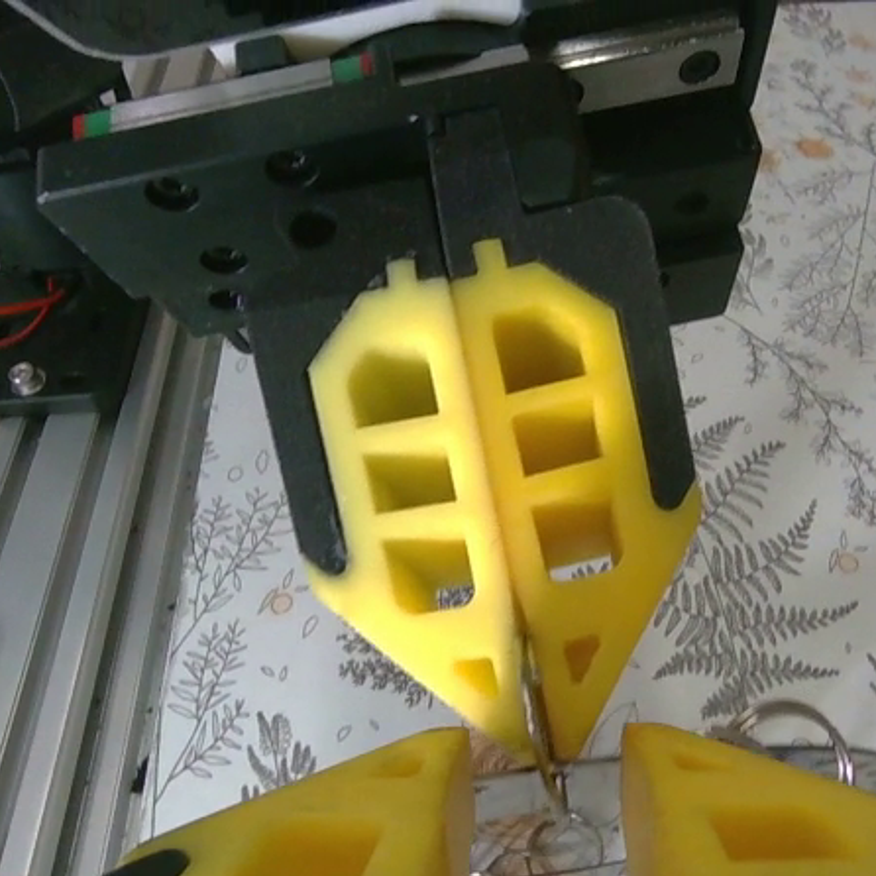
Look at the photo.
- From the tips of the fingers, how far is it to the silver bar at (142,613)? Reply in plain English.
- The distance from the fingertips to the silver bar at (142,613) is 23.2 cm.
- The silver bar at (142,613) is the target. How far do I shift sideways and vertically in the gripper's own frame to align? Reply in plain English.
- The sideways and vertical offset from the gripper's axis to the silver bar at (142,613) is 14.3 cm to the left and 9.1 cm down.
